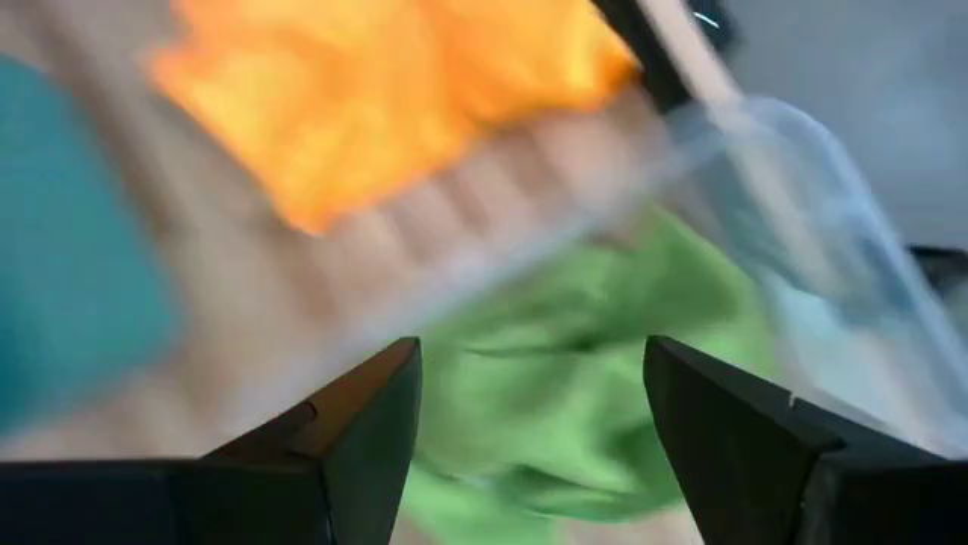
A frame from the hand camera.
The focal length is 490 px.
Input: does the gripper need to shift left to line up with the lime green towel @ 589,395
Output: No
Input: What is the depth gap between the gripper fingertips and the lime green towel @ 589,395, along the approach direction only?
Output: Looks like 10.8 centimeters.
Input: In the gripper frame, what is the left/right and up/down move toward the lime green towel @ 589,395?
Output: Shift 3.6 centimeters to the right and 8.4 centimeters down.
